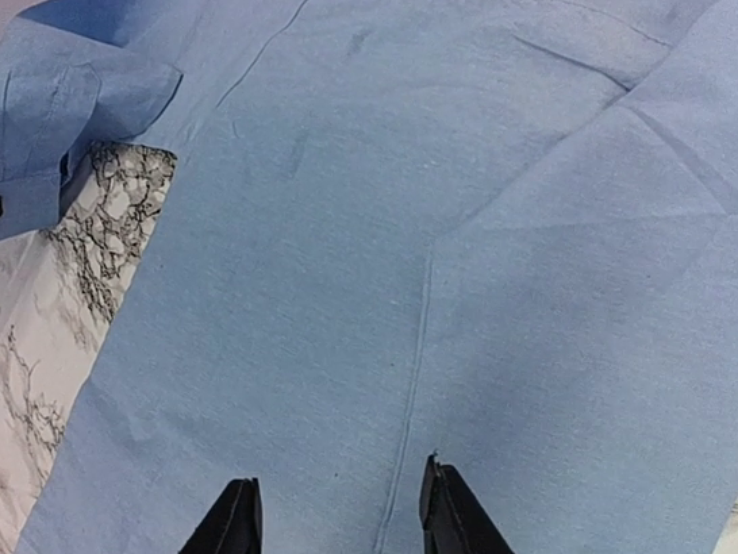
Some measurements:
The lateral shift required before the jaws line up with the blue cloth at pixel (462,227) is 6.0 cm to the right.
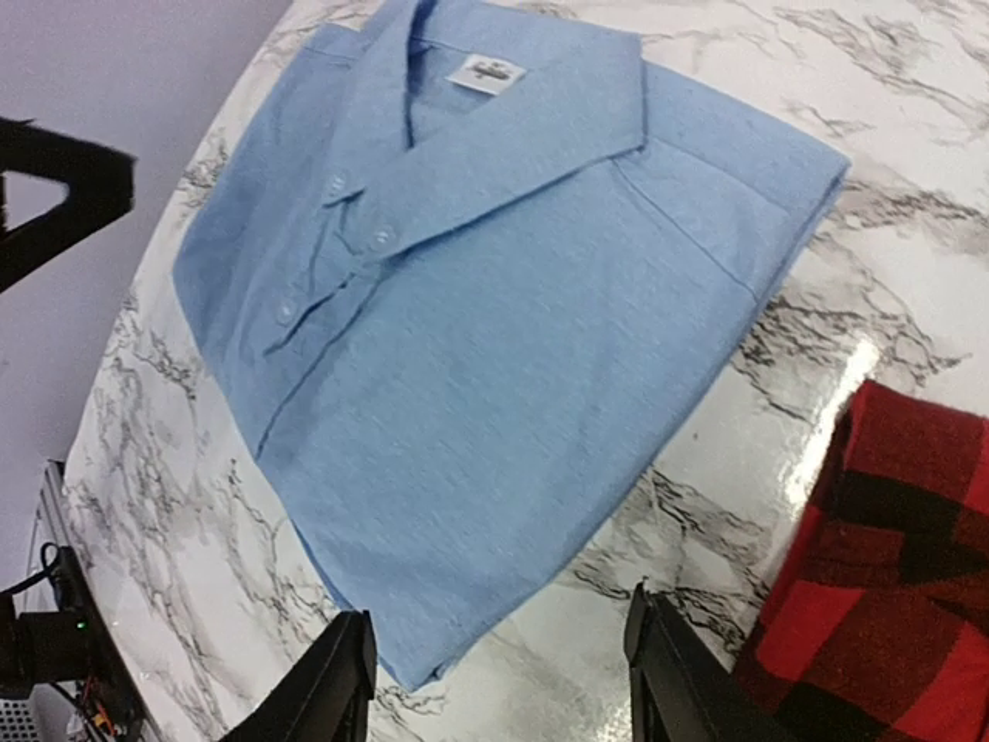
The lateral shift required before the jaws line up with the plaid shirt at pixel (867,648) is 9.4 cm to the right.
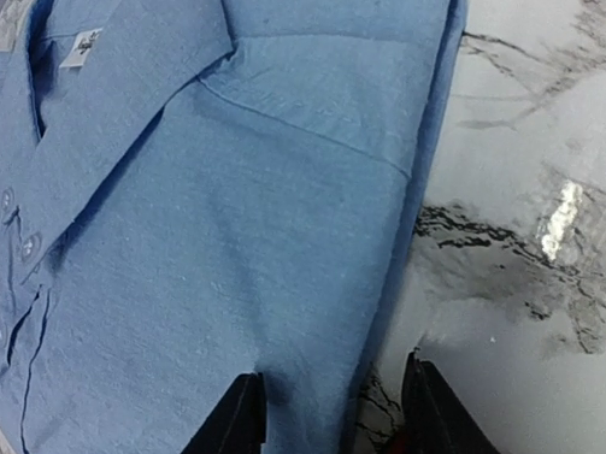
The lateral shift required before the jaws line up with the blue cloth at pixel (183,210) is 4.6 cm to the left.
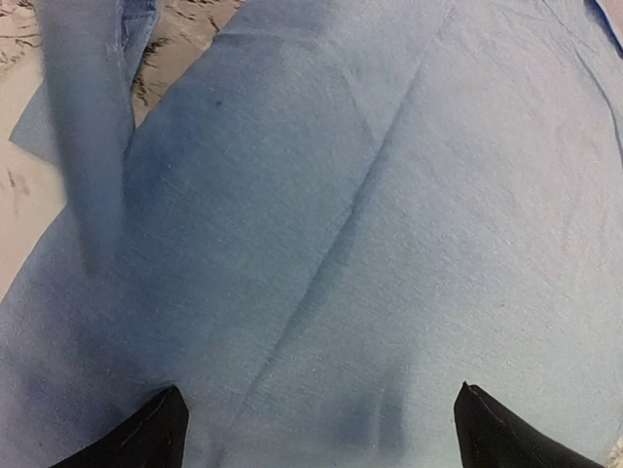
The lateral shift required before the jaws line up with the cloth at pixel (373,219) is 1.9 cm to the right.
